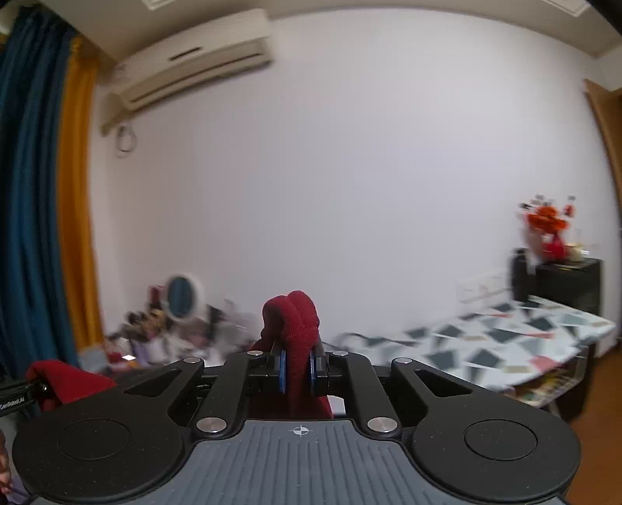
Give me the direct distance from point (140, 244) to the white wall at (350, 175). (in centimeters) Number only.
104.5
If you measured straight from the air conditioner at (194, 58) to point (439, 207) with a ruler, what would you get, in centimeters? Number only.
134.2
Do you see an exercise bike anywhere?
No.
